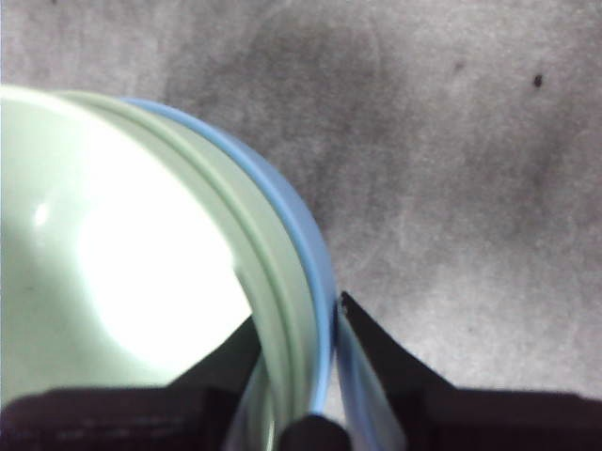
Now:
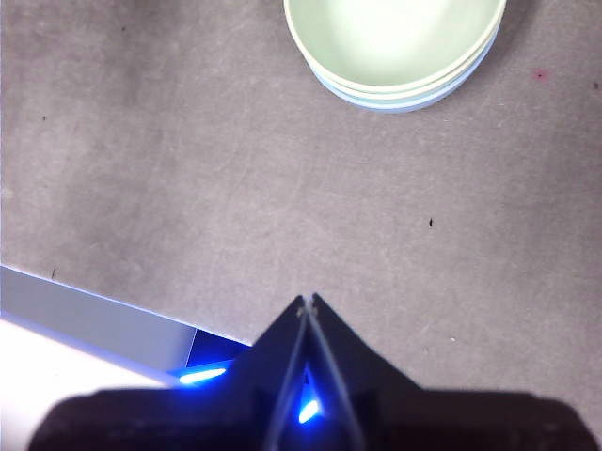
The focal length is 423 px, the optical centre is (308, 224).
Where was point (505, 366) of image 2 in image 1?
out of view
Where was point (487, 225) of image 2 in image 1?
out of view
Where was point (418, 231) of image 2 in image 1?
out of view
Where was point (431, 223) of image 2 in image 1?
out of view
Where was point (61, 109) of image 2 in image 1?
out of view
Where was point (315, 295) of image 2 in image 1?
on the gripper
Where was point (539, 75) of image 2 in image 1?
out of view
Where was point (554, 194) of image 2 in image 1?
out of view
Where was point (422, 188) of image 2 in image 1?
out of view
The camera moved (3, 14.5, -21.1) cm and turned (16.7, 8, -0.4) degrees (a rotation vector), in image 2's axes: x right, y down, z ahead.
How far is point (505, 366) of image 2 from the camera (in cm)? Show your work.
In image 1: out of view, so can't triangulate
Depth ≈ 29.8 cm
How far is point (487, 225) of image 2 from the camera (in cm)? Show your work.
In image 1: out of view, so can't triangulate
Depth ≈ 31.2 cm
